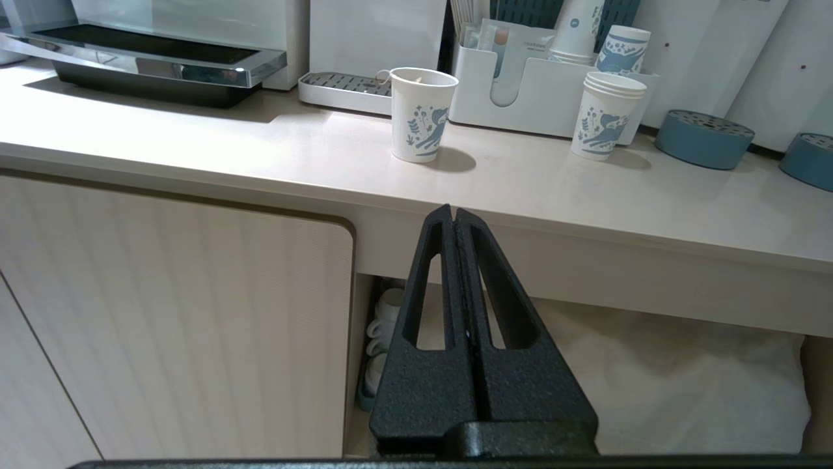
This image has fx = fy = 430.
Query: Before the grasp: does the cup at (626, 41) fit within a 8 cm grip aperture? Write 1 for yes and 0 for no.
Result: 1
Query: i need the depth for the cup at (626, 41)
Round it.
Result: 57 cm
